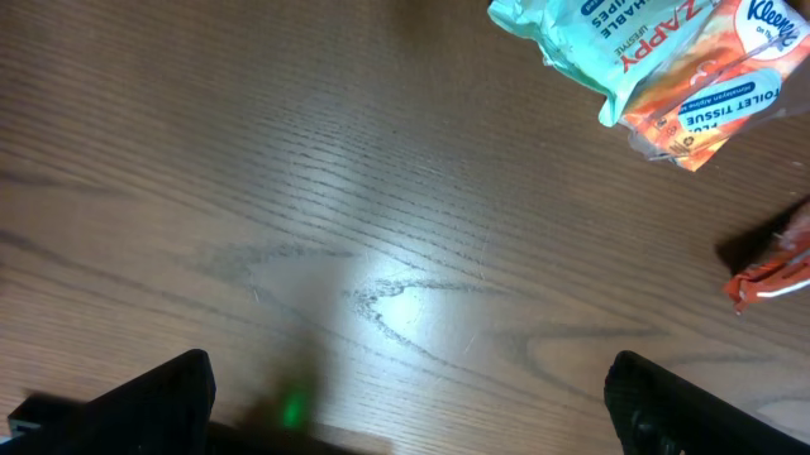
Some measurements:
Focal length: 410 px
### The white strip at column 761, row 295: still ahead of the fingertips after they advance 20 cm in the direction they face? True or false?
False

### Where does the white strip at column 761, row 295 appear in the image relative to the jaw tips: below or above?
The white strip at column 761, row 295 appears above the jaw tips in the image.

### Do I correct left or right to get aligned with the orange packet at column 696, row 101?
In this image, the orange packet at column 696, row 101 sits on the gripper's right.

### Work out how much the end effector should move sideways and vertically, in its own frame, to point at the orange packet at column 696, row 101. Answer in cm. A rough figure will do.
In the gripper's frame, pointing the fingers straight at the orange packet at column 696, row 101 calls for a shift of 13 cm right and 4 cm up.

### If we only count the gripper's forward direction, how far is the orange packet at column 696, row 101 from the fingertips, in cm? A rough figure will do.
Along where the gripper points, the separation between its tips and the orange packet at column 696, row 101 is 12 cm.

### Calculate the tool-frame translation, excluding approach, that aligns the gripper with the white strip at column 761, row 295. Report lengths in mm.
The alignment correction needed for the white strip at column 761, row 295 in the gripper frame is 223 mm right and 79 mm down.

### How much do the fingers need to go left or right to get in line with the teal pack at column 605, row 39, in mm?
The off-center distance of the teal pack at column 605, row 39 from the gripper centerline is 83 mm right.

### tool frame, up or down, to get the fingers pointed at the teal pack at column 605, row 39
In the gripper frame, the vertical direction toward the teal pack at column 605, row 39 is up.

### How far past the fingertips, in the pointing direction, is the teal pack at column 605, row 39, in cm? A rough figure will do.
The remaining forward travel before the fingers are even with the teal pack at column 605, row 39 is 12 cm.

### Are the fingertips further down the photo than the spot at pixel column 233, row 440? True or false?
False.

